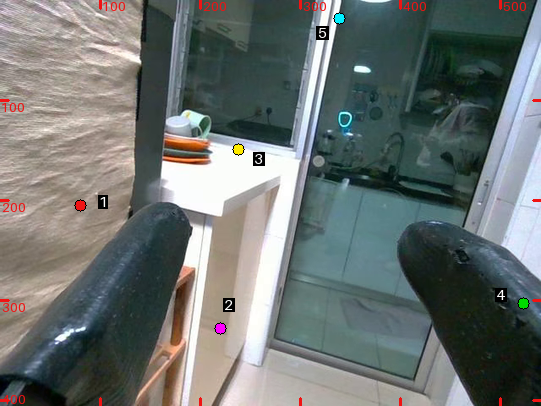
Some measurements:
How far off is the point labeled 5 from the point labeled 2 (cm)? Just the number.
101
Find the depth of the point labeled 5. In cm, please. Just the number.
108
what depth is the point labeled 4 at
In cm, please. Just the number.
6
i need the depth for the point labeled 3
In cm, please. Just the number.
118
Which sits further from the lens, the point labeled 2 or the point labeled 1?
point labeled 2
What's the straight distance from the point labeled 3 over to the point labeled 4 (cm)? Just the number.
114
